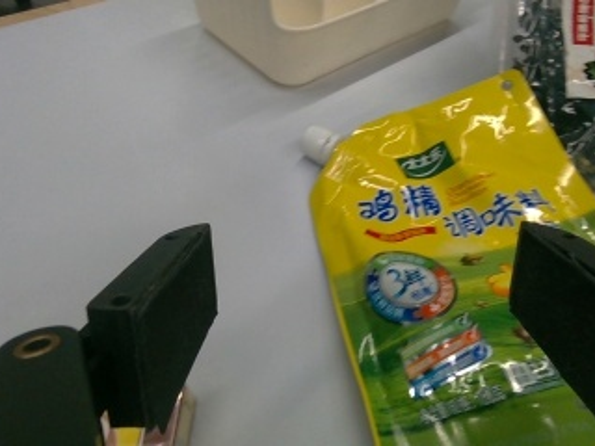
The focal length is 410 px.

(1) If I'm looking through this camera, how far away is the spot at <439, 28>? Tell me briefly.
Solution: It's 36.6 cm away.
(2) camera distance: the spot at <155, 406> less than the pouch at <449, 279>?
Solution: Yes
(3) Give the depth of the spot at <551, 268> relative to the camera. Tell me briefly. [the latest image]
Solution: It's about 8.0 cm away.
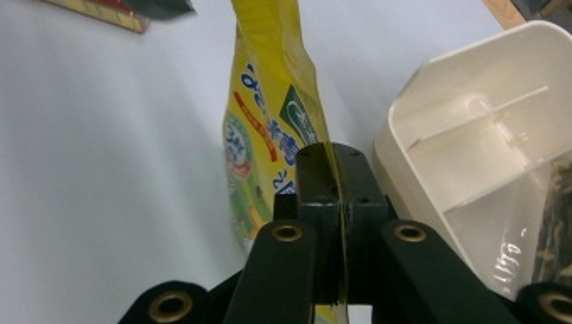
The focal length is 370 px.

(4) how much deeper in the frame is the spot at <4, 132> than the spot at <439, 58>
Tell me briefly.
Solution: Something like 3.9 cm.
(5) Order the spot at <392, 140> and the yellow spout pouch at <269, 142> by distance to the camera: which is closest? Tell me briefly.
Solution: Should be the yellow spout pouch at <269, 142>.
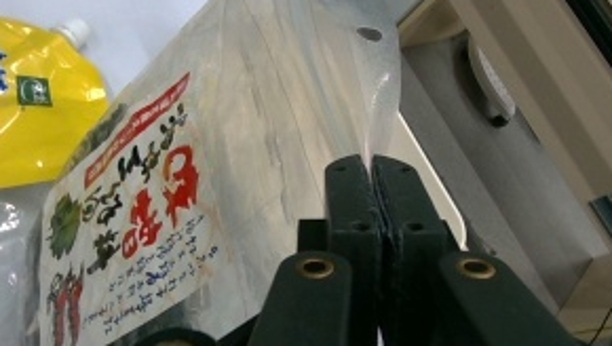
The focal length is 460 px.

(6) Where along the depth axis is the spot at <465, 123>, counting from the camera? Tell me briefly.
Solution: I'd say 176.2 cm.
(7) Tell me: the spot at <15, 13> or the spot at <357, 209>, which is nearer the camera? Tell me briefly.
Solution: That would be the spot at <357, 209>.
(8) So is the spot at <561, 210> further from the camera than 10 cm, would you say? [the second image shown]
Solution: Yes
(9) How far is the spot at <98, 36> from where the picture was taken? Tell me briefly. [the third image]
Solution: 37.3 cm.
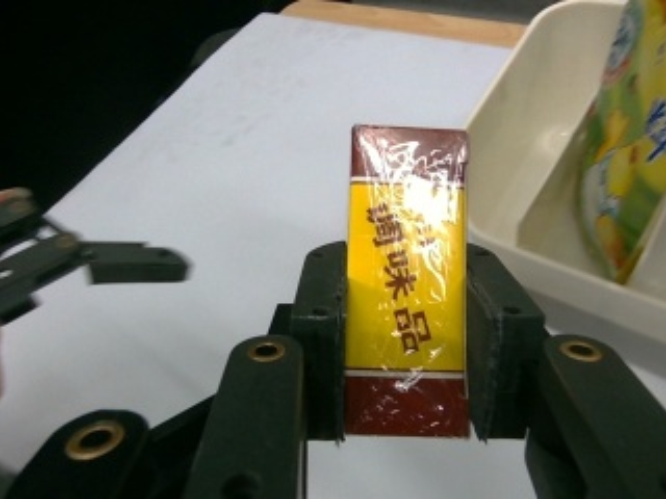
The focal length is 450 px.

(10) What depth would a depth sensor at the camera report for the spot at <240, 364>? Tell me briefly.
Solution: Close to 6.8 cm.
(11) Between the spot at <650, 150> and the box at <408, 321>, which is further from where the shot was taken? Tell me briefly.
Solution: The spot at <650, 150> is more distant.
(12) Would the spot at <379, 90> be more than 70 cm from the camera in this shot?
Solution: No
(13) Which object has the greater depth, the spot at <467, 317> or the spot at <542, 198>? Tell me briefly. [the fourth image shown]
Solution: The spot at <542, 198> is farther.
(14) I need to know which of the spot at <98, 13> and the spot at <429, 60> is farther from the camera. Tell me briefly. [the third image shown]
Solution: I think the spot at <429, 60>.
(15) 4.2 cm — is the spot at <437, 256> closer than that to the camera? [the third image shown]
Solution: No
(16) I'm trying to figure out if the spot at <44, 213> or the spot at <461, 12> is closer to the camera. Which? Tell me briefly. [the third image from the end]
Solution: The spot at <44, 213> is the nearer one.
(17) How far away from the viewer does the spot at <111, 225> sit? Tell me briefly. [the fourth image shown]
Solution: Roughly 39.5 cm from the viewpoint.
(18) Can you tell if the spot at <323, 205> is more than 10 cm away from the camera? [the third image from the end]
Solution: No
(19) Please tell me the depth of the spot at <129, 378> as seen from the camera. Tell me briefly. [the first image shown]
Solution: Somewhere near 6.7 cm.
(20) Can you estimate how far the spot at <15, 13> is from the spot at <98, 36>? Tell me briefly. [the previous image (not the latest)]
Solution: I get 5.6 cm.
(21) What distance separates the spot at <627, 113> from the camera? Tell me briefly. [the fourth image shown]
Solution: Around 19.4 cm.
